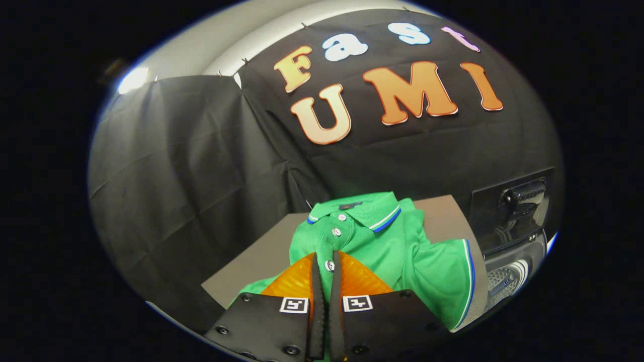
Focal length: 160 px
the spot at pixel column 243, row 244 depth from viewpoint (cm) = 79.9
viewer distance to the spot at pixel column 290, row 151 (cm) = 105.9
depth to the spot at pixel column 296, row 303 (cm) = 6.0
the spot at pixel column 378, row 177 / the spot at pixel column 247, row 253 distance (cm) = 76.6
